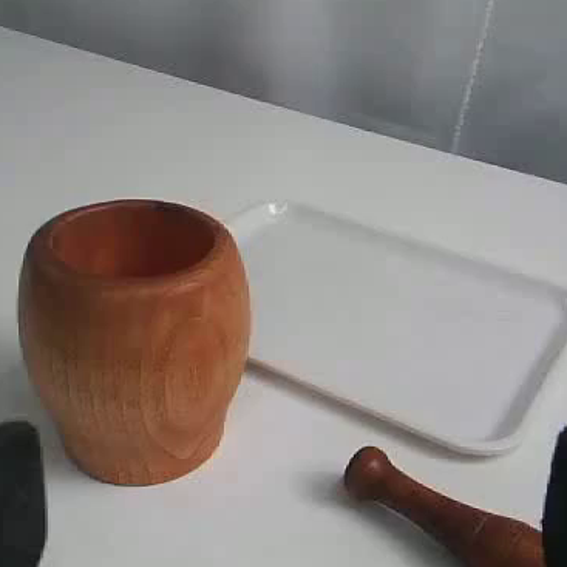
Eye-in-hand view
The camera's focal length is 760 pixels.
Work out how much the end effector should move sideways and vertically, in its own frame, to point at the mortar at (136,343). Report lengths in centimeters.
Left by 5.8 centimetres, down by 4.4 centimetres
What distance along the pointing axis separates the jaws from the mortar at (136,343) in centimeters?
17.4 centimetres
